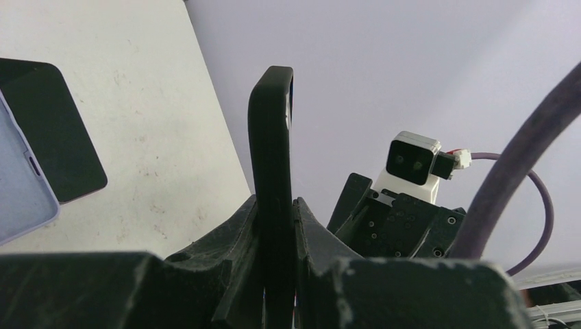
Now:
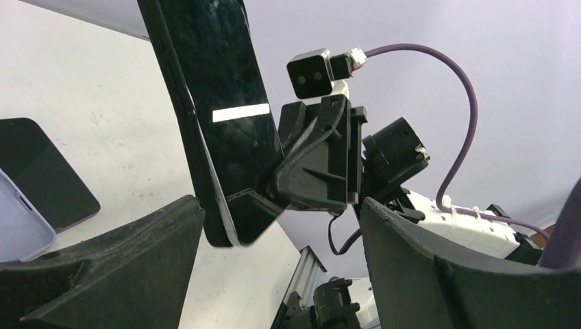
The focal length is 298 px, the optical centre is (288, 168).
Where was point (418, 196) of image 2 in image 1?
hidden
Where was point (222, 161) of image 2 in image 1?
moved
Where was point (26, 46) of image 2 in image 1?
out of view
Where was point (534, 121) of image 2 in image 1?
[523, 198]
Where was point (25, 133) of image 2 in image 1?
[46, 82]
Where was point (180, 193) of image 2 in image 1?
[183, 178]
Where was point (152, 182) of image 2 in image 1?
[159, 161]
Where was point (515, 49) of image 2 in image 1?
hidden
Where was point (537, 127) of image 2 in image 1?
[524, 204]
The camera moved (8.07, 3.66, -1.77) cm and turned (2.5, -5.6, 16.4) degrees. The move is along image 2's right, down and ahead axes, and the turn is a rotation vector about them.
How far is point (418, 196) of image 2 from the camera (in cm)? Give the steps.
Match in image 1: hidden, so can't triangulate
Estimated depth ≈ 40.3 cm
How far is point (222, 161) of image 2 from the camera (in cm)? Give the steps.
Match in image 1: it moved, so can't triangulate
Estimated depth ≈ 15.7 cm
